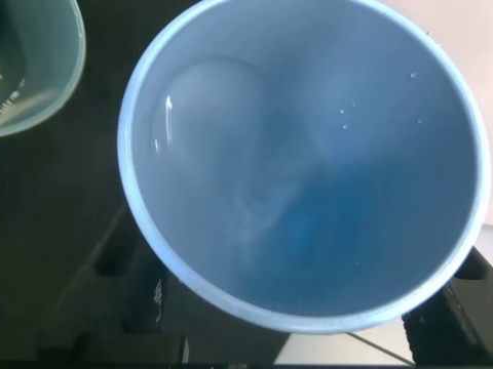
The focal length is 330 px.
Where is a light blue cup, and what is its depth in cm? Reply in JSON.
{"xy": [306, 163], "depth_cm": 13.1}
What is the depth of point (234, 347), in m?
0.369
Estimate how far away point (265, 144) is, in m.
0.129
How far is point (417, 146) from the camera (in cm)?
9.7
